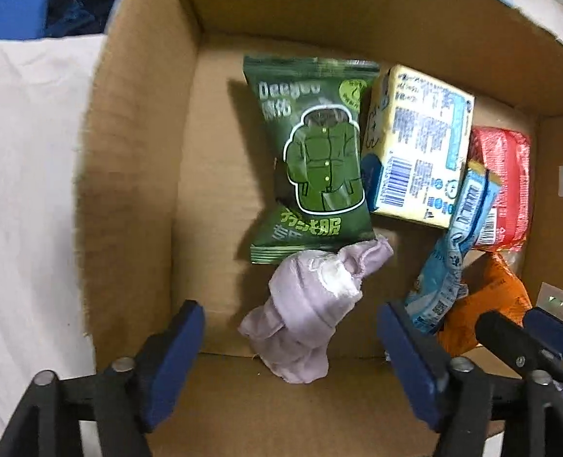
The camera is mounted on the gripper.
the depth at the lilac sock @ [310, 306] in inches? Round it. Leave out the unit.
6
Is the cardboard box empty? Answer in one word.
No
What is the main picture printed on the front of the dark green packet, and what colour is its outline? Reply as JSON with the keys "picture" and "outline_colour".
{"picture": "jacket", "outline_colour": "white"}
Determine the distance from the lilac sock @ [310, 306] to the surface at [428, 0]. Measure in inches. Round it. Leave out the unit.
7
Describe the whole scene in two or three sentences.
An open cardboard box is seen from above, holding a dark green packet, a small box with a barcode, a bunched-up pale purple cloth item, and red, blue and orange packages along the right side. Dark gripper fingers reach in from the bottom of the view. A white surface is visible to the left of the box.
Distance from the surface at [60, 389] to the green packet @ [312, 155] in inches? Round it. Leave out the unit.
6
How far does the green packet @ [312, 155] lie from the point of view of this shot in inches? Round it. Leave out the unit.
6
